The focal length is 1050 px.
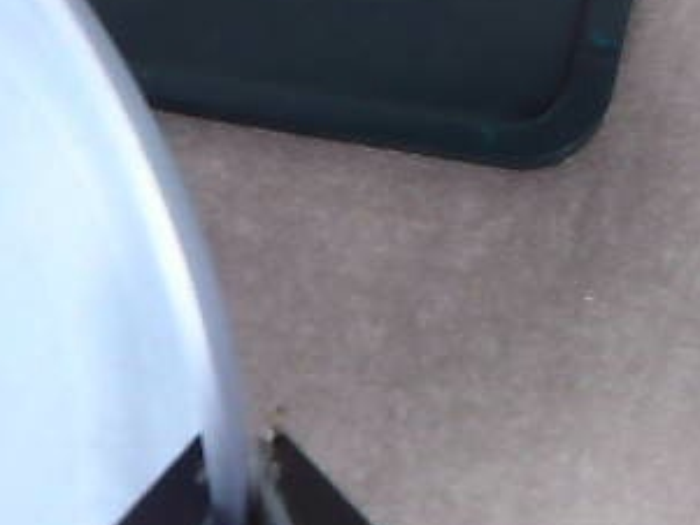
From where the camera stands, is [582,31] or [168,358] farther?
[582,31]

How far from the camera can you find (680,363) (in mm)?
299

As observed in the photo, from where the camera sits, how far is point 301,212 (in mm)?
321

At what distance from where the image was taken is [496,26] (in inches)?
12.59

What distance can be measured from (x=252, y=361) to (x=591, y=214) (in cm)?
10.7

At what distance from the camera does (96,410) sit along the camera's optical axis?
0.15 metres

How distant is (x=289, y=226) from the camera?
12.63 inches

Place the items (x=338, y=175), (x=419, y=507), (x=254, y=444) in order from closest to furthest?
1. (x=254, y=444)
2. (x=419, y=507)
3. (x=338, y=175)

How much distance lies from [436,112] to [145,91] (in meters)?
0.09

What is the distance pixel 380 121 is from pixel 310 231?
3.9 cm

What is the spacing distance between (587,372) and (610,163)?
6.1 cm

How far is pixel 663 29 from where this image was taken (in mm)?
316

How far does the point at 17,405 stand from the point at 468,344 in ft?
0.56

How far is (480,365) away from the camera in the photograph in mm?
306

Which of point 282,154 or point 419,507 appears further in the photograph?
point 282,154

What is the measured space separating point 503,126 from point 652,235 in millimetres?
52

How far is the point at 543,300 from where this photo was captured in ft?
1.01

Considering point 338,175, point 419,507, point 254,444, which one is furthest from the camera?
point 338,175

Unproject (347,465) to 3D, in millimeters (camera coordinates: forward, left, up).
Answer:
(305, 1, -59)

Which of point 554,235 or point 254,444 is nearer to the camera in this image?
point 254,444

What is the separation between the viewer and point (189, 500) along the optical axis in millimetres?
107

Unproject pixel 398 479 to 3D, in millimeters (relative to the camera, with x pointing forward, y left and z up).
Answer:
(303, -14, -62)

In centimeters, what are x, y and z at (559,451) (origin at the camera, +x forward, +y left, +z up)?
(29.9, -5.7, -5.3)
